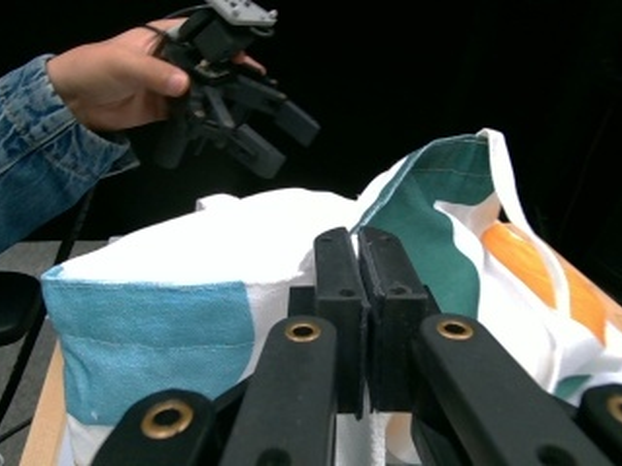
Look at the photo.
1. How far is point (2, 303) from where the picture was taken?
Roughly 36.9 centimetres.
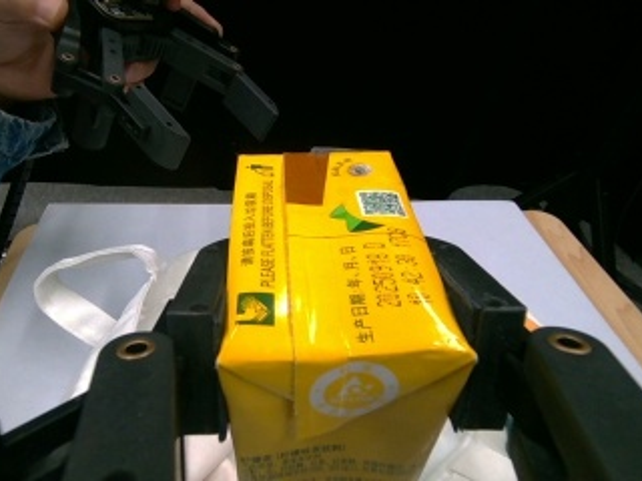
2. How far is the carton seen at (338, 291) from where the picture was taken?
Roughly 7.4 centimetres.
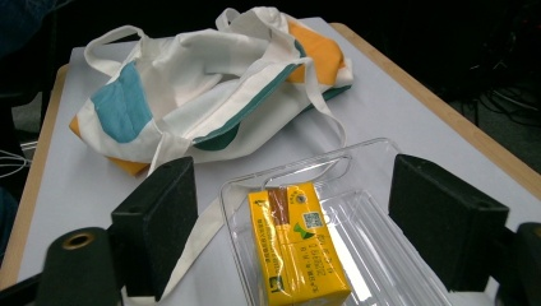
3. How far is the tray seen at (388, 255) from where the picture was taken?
Roughly 25.8 centimetres.
